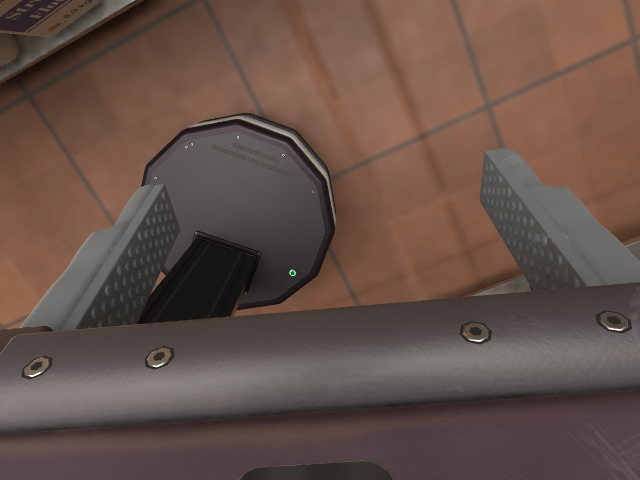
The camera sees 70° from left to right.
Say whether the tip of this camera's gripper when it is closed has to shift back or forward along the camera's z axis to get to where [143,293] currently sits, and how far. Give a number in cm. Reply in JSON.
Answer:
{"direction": "back", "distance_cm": 2.7}

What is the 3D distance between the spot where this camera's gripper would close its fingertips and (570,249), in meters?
0.083

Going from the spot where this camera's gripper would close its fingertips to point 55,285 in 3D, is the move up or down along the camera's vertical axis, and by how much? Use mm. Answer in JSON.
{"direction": "down", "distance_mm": 29}

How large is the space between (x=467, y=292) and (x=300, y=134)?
0.755 metres

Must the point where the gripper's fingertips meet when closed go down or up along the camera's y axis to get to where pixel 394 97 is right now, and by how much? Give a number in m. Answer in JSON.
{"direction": "up", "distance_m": 0.391}

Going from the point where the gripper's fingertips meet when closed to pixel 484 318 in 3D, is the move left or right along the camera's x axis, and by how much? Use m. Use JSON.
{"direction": "right", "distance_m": 0.025}

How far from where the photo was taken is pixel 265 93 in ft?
4.280

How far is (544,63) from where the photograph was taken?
125.0cm

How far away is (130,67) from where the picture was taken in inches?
50.85

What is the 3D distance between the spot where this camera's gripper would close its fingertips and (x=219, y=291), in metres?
0.850

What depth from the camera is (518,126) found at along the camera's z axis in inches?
51.71

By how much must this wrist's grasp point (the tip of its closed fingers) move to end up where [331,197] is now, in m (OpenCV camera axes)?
(0.030, -0.098, 1.066)

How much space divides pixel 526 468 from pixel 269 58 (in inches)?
52.79

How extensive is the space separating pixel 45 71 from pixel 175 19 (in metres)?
0.416

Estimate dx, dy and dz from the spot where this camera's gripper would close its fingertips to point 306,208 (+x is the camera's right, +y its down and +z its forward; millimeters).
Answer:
(-36, -63, 990)

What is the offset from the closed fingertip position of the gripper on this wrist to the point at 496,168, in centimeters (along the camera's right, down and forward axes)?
(5.4, -0.5, -2.0)

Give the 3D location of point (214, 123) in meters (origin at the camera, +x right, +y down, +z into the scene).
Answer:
(-0.256, -0.283, 1.101)

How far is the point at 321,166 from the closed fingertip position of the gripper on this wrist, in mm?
1055

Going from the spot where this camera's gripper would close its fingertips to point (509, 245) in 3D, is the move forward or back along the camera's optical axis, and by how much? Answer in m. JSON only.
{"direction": "back", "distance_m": 0.025}

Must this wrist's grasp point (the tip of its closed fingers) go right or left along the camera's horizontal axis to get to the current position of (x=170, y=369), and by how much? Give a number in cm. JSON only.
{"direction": "left", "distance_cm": 2.5}
